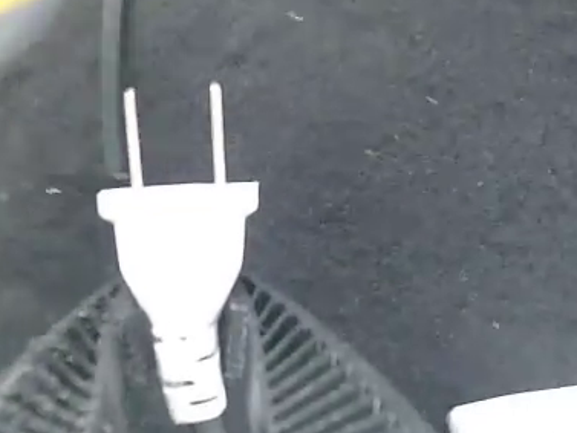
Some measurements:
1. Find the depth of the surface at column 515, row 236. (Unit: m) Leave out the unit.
0.190
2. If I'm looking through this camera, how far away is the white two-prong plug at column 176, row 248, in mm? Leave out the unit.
117
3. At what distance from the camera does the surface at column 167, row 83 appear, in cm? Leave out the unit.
19.1
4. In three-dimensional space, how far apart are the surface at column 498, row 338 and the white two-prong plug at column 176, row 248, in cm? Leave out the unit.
10.3
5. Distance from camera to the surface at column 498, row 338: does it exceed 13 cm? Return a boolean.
true
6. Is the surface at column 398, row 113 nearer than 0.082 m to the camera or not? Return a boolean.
false
